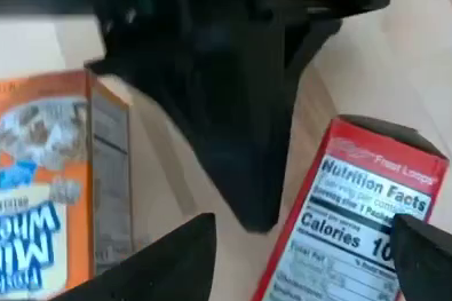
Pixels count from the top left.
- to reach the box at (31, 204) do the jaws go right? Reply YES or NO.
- NO
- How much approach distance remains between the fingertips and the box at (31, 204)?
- 4.5 centimetres.
